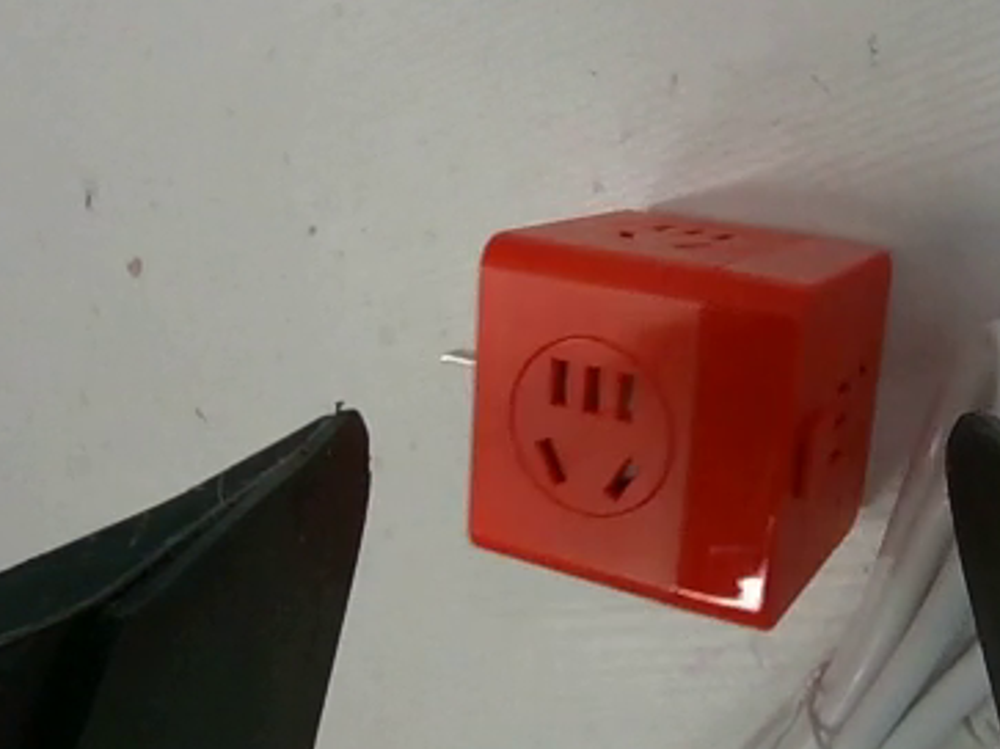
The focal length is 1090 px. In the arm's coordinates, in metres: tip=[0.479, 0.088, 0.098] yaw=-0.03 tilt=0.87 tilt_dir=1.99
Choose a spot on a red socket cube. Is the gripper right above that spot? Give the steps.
Red socket cube: at (679, 364)
Spot straight below the gripper: (720, 413)
Offset right in the picture ≈ -0.006 m
Offset up in the picture ≈ 0.008 m
Picture right, in the arm's axes = (cos(yaw), sin(yaw)) = (cos(-0.03), sin(-0.03)) = (1.000, -0.030)
Picture up, in the arm's axes = (-sin(yaw), cos(yaw)) = (0.030, 1.000)
Move = offset right × picture right + offset up × picture up = -0.006 × (1.000, -0.030) + 0.008 × (0.030, 1.000) = (-0.006, 0.008) m
New position = tip + move = (0.479, 0.088) + (-0.006, 0.008) = (0.473, 0.096) m
Length of the move = √((-0.006)² + 0.008²) = 0.010 m
Lined up (within 0.02 m)? 0.010 < 0.02, so yes
